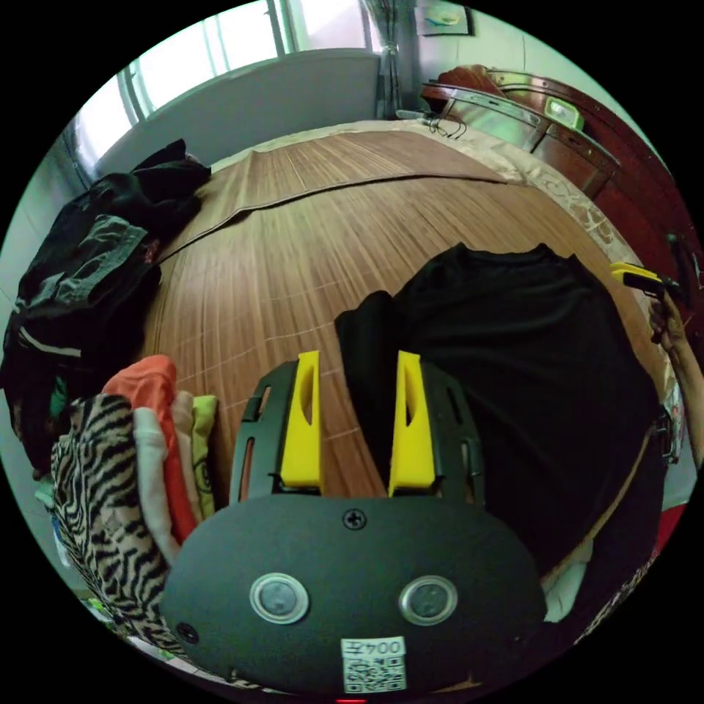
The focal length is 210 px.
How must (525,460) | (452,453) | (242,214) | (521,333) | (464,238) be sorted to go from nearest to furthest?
(452,453) → (525,460) → (521,333) → (464,238) → (242,214)

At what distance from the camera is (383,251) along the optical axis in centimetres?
25.9

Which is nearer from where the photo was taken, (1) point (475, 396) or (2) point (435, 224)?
(1) point (475, 396)

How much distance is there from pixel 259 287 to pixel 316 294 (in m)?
0.082

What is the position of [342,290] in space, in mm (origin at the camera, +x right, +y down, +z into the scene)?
(-16, -80, 238)

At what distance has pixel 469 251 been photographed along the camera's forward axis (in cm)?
25.4

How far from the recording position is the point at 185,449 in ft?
0.444

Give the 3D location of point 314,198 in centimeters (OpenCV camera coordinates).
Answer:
(-8.1, -30.5, 32.4)

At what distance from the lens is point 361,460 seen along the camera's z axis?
17.0 cm

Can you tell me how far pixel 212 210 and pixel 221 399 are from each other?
18.93 inches

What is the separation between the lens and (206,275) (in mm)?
269

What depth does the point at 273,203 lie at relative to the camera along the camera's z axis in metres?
0.325

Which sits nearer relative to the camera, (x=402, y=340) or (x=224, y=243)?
(x=402, y=340)

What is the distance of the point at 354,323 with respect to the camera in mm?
213

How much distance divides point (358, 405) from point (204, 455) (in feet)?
0.510

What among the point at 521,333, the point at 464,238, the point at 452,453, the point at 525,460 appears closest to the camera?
the point at 452,453

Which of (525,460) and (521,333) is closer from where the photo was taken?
(525,460)

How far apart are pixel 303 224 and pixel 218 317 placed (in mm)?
199

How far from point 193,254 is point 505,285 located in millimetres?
528

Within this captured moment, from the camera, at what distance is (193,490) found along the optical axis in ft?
0.401

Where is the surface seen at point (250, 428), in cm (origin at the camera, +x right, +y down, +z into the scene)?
(-4.3, 2.9, 7.4)

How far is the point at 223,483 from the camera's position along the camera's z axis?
16.4 cm

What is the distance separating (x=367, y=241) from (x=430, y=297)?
0.126 meters
